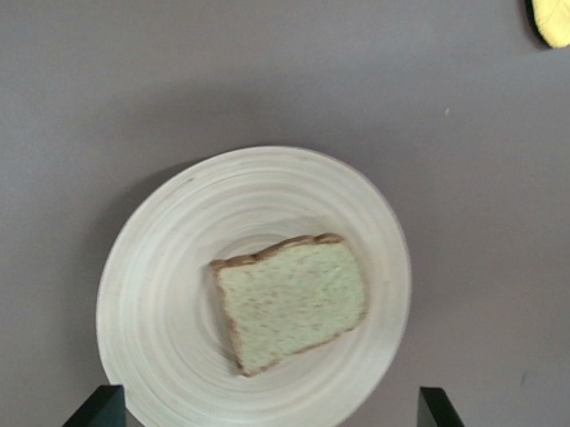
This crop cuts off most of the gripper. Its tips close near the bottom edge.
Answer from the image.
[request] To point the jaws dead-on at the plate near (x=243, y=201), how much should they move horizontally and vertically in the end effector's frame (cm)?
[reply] Shift 4.6 centimeters left and 6.2 centimeters up.
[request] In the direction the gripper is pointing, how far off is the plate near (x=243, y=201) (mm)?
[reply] Roughly 305 millimeters.
